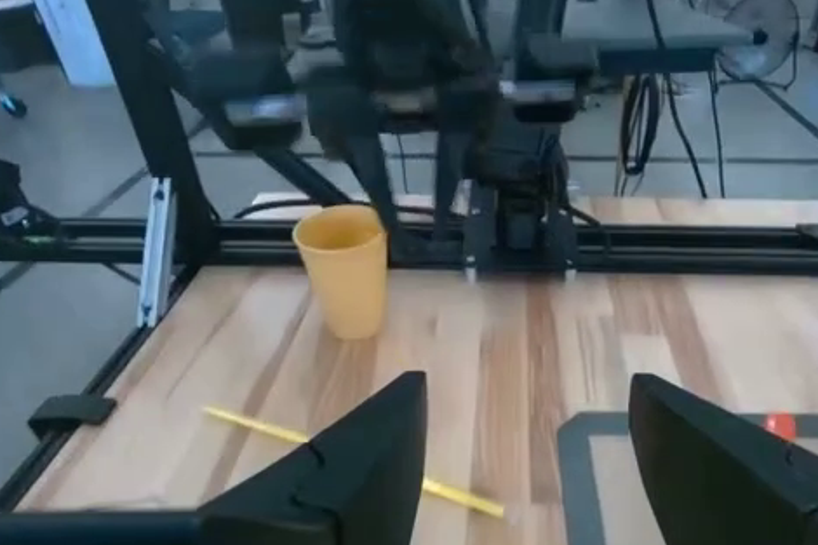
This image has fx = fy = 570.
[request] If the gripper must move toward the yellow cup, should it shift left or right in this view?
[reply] left
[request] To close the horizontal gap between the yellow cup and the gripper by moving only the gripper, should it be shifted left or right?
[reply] left
